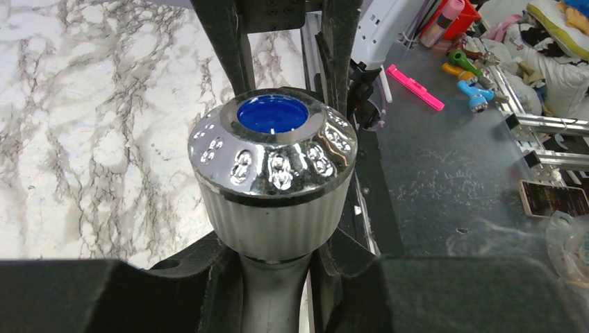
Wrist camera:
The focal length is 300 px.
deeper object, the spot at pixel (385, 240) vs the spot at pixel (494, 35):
The spot at pixel (494, 35).
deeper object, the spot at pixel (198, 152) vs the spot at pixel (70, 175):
The spot at pixel (70, 175).
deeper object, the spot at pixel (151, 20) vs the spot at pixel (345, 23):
The spot at pixel (151, 20).
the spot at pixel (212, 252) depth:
8.5 cm.
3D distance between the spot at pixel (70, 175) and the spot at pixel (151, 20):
37.6 cm.
